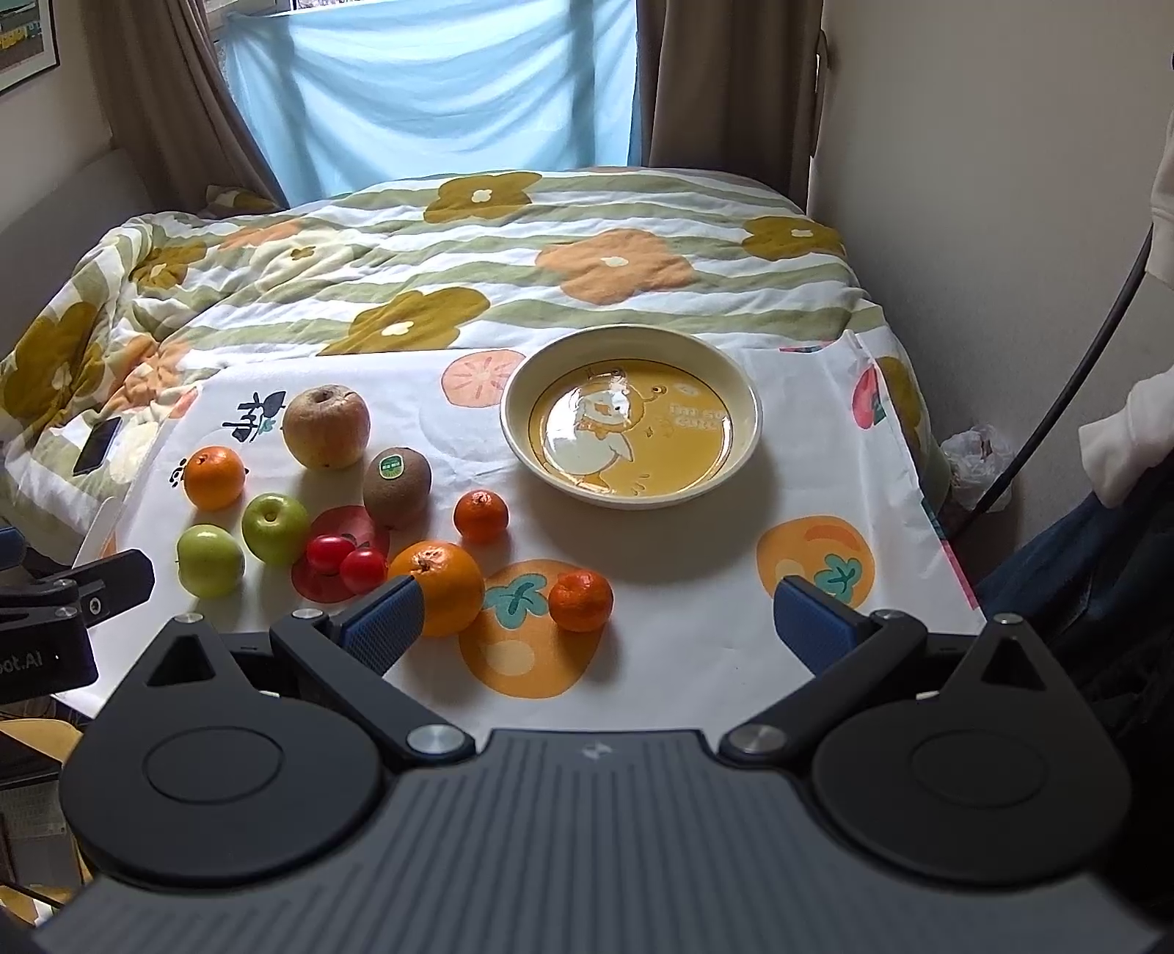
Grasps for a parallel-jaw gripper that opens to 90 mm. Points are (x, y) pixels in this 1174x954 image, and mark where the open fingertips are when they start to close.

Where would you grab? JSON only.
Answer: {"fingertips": [[473, 486], [495, 567]]}

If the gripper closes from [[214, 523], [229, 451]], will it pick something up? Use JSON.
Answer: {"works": true}

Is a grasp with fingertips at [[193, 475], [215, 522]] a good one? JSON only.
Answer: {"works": true}

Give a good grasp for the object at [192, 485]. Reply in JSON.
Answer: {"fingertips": [[186, 514], [252, 458]]}

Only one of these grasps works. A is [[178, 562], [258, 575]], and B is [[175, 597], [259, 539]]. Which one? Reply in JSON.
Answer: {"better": "A", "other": "blocked"}

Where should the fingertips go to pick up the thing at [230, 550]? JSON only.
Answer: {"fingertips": [[210, 620], [231, 522]]}

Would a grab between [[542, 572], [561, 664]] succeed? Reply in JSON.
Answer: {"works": false, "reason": "slips"}

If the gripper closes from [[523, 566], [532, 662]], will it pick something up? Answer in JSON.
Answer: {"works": false, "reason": "misses"}

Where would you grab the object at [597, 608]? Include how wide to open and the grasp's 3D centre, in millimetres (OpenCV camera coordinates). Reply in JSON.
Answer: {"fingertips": [[534, 613], [630, 606]], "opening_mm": 59, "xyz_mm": [-7, 98, 328]}

